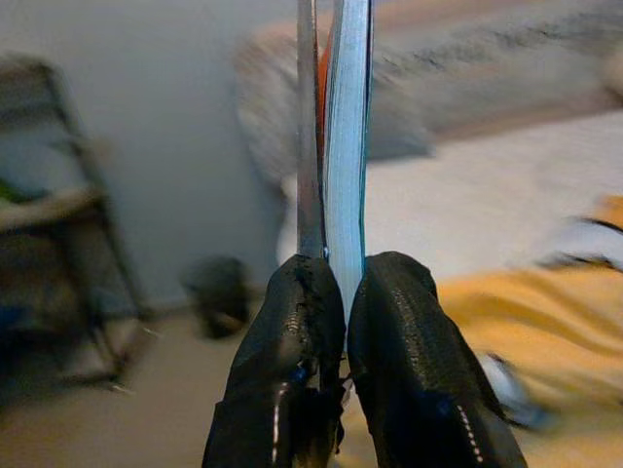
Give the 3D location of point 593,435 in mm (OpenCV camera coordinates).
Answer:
(217, 158, 292)

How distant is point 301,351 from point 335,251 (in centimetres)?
3.1

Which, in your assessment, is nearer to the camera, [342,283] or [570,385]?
[342,283]

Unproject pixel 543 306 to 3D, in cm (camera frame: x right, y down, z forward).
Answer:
(22.1, 7.4, 36.0)

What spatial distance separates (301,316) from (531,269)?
1.337ft

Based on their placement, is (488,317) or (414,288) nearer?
(414,288)

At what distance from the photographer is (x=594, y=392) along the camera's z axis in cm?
30.1

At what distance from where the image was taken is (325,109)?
103 mm

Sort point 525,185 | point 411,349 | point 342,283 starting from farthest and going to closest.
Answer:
1. point 525,185
2. point 342,283
3. point 411,349

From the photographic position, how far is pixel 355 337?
0.256ft

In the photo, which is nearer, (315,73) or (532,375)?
(315,73)

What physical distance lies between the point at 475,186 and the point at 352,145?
2.711 ft

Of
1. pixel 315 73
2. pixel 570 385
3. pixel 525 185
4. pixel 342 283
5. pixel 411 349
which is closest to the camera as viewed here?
pixel 411 349

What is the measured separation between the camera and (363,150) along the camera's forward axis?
0.10m

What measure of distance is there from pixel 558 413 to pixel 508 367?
0.06 m

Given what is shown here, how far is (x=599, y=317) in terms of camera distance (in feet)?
1.08

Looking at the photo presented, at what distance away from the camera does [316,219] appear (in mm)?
97

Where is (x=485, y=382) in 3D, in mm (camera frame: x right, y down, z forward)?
(28, 25, 61)

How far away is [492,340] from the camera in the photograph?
343mm

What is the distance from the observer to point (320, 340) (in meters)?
0.07

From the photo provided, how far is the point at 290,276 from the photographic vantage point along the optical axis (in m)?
0.08

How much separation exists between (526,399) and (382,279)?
30.2 centimetres
